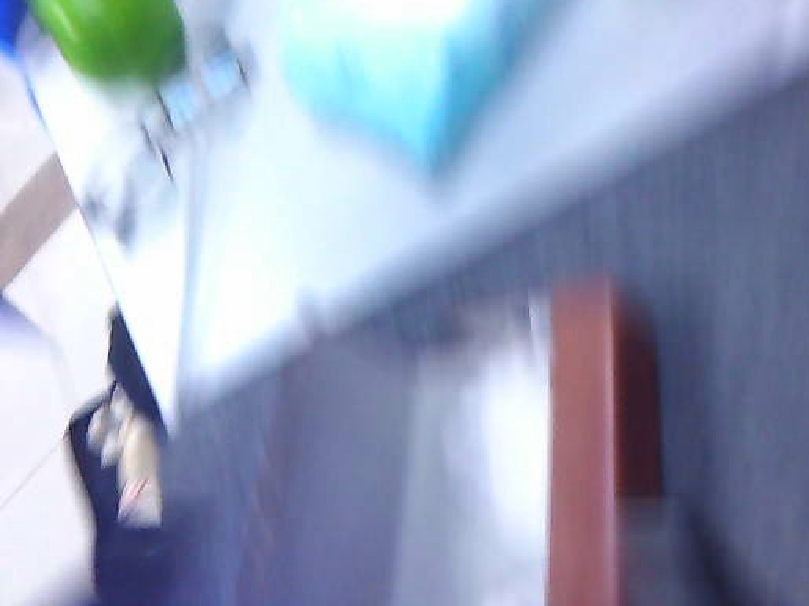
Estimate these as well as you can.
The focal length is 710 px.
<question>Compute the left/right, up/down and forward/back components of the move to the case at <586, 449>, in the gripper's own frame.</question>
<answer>33 mm to the right, 64 mm down, 66 mm forward</answer>
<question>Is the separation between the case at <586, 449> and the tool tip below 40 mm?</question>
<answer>no</answer>
